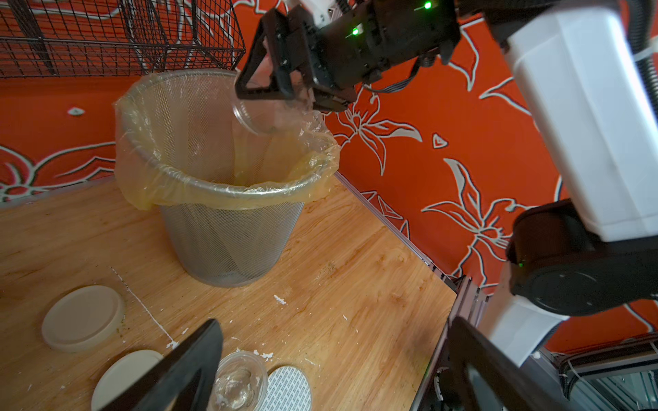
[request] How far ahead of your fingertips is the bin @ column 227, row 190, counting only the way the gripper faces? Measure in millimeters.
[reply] 155 mm from the fingertips.
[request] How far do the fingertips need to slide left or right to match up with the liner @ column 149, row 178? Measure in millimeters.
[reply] That's 185 mm left.
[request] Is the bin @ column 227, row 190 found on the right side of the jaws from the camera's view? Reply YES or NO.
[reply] NO
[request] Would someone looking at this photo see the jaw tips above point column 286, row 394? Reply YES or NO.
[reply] YES.
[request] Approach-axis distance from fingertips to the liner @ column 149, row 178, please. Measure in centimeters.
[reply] That'd be 15.3 cm.
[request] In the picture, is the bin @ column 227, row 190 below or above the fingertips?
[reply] The bin @ column 227, row 190 appears above the fingertips in the picture.
